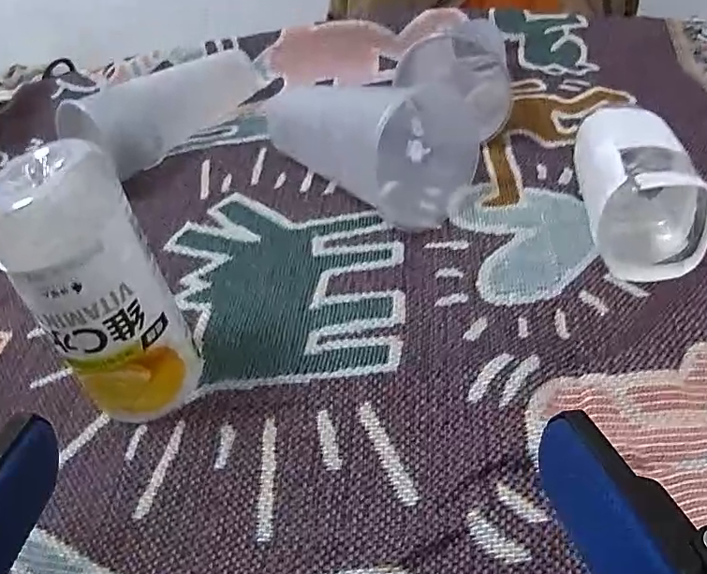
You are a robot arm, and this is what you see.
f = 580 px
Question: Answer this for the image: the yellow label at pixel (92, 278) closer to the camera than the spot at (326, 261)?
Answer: yes

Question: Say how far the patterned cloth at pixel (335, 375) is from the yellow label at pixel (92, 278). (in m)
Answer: 0.123 m or so.

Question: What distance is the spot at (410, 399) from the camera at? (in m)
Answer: Roughly 0.256 m from the viewpoint.

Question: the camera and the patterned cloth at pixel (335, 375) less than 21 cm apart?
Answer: no

